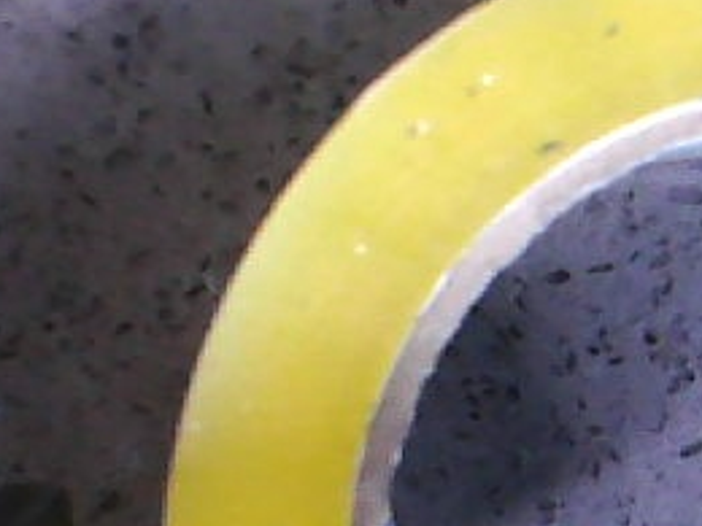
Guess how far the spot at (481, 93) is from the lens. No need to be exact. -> It's 0.11 m away.
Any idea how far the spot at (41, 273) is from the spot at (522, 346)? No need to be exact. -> About 0.06 m.
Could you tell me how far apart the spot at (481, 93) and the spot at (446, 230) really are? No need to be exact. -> Best guess: 0.01 m.
